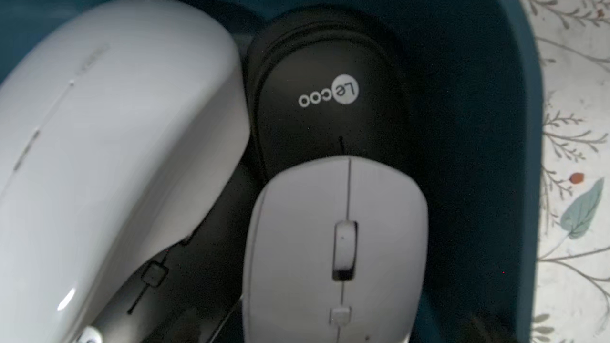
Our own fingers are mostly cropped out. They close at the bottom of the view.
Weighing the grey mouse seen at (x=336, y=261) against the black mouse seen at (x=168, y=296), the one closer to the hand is the grey mouse.
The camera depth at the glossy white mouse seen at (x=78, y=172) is 7.9 centimeters.
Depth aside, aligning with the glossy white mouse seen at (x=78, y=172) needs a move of 6.3 centimeters left and 4.7 centimeters up.
